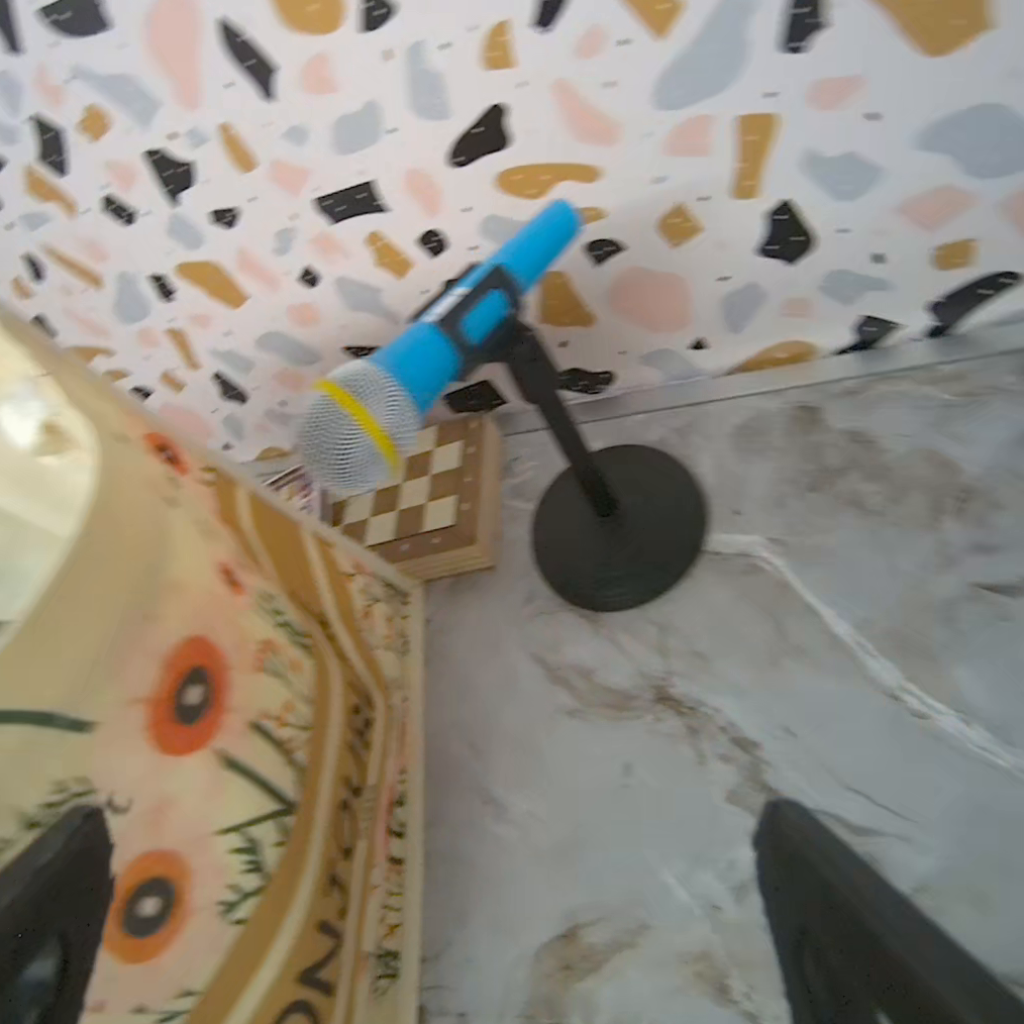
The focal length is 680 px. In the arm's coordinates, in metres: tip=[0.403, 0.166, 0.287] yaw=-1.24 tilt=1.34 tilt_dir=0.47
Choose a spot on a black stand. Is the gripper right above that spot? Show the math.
Black stand: at (619, 533)
Spot straight below the gripper: below the image
Error right in the image ≈ -0.008 m
Error up in the image ≈ 0.249 m
Image right, in the arm's axes = (cos(yaw), sin(yaw)) = (cos(-1.24), sin(-1.24)) = (0.325, -0.946)
Image up, in the arm's axes = (-sin(yaw), cos(yaw)) = (0.946, 0.325)
Move = error right · image right + error up · image up = -0.008 · (0.325, -0.946) + 0.249 · (0.946, 0.325) = (0.233, 0.088) m
Target = tip + move = (0.403, 0.166) + (0.233, 0.088) = (0.636, 0.254) m
Length of the move = √(0.233² + 0.088²) = 0.249 m
Lined up (within 0.02 m)? 0.249 ≥ 0.02, so no
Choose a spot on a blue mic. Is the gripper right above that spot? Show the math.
Blue mic: at (425, 353)
Spot straight below the gripper: below the image
Error right in the image ≈ -0.040 m
Error up in the image ≈ 0.215 m
Image right, in the arm's axes = (cos(yaw), sin(yaw)) = (cos(-1.24), sin(-1.24)) = (0.325, -0.946)
Image up, in the arm's axes = (-sin(yaw), cos(yaw)) = (0.946, 0.325)
Move = error right · image right + error up · image up = -0.040 · (0.325, -0.946) + 0.215 · (0.946, 0.325) = (0.190, 0.108) m
Target = tip + move = (0.403, 0.166) + (0.190, 0.108) = (0.593, 0.274) m
Length of the move = √(0.190² + 0.108²) = 0.219 m
Lined up (within 0.02 m)? 0.219 ≥ 0.02, so no
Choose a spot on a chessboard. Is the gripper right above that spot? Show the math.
Chessboard: at (415, 500)
Spot straight below the gripper: below the image
Error right in the image ≈ -0.145 m
Error up in the image ≈ 0.322 m
Image right, in the arm's axes = (cos(yaw), sin(yaw)) = (cos(-1.24), sin(-1.24)) = (0.325, -0.946)
Image up, in the arm's axes = (-sin(yaw), cos(yaw)) = (0.946, 0.325)
Move = error right · image right + error up · image up = -0.145 · (0.325, -0.946) + 0.322 · (0.946, 0.325) = (0.257, 0.242) m
Target = tip + move = (0.403, 0.166) + (0.257, 0.242) = (0.660, 0.408) m
Length of the move = √(0.257² + 0.242²) = 0.353 m
Lined up (within 0.02 m)? 0.353 ≥ 0.02, so no
